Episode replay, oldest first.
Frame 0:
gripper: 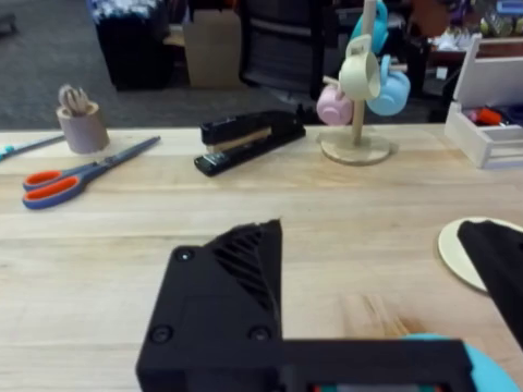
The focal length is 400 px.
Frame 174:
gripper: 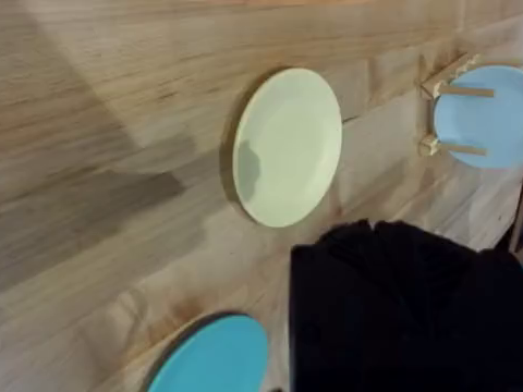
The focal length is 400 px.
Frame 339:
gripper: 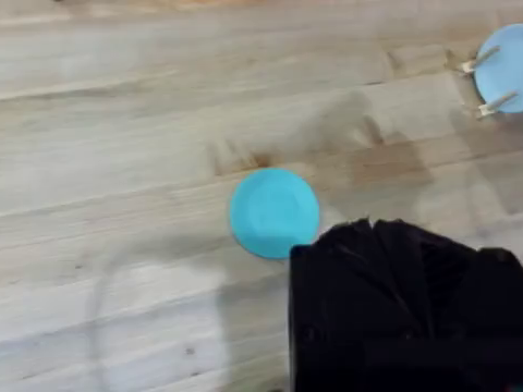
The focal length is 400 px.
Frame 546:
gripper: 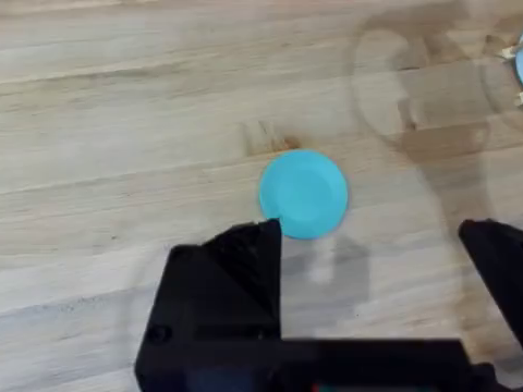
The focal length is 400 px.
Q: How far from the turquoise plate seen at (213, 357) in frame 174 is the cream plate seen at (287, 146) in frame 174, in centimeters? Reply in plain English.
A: It comes to 16.1cm.
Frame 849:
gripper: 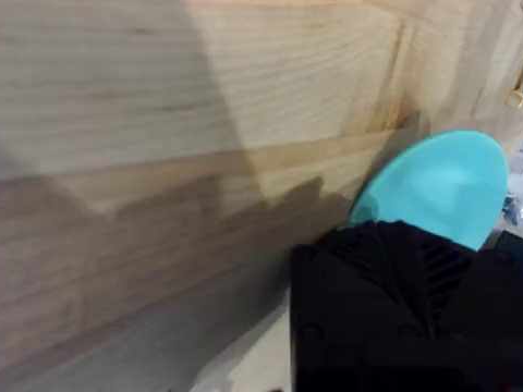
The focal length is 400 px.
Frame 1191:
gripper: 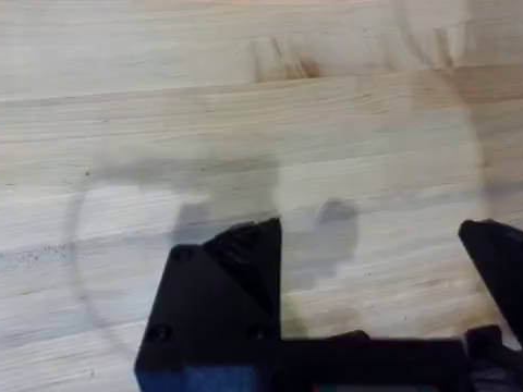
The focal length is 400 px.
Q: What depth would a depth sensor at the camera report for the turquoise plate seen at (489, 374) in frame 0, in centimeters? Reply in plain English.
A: That's 29.0cm.
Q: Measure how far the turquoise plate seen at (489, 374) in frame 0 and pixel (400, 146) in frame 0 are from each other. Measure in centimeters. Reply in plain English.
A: Best guess: 37.1cm.
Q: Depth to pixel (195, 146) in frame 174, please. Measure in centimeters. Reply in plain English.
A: I'd say 23.6cm.
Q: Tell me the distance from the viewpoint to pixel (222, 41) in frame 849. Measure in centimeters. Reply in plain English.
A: That's 8.8cm.
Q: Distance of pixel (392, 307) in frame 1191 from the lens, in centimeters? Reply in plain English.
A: Looks like 45.3cm.
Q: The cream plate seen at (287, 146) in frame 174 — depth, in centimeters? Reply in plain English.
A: About 29.1cm from the camera.
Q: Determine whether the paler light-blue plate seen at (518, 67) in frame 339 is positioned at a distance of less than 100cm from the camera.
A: Yes
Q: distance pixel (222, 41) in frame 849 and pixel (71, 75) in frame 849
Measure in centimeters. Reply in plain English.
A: I'd say 3.4cm.
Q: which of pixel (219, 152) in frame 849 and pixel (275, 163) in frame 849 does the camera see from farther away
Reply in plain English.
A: Pixel (275, 163) in frame 849 is the more distant one.
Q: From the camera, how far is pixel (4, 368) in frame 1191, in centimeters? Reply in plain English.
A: It's 38.8cm away.
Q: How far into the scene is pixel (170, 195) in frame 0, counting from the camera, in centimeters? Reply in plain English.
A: Roughly 51.6cm from the viewpoint.
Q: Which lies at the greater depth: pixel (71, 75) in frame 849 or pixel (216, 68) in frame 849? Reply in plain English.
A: Pixel (216, 68) in frame 849 is further away.
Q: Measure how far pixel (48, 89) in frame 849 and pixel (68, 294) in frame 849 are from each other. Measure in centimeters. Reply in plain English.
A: My estimate is 4.3cm.
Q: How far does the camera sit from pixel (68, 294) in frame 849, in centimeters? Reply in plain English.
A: It's 8.5cm away.
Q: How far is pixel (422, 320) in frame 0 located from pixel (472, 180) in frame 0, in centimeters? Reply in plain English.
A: That's roughly 25.5cm.
